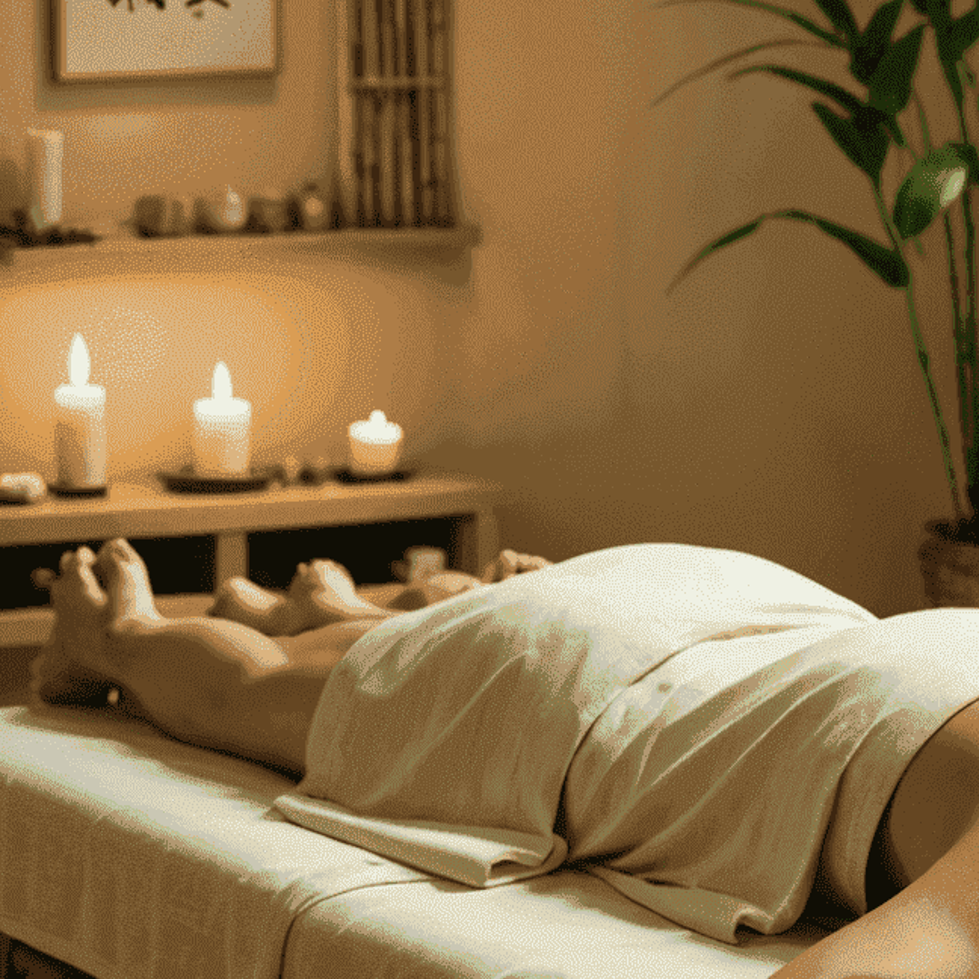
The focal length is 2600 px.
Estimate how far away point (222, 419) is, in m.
3.951
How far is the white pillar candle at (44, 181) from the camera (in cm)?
393.2
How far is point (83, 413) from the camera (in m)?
3.834
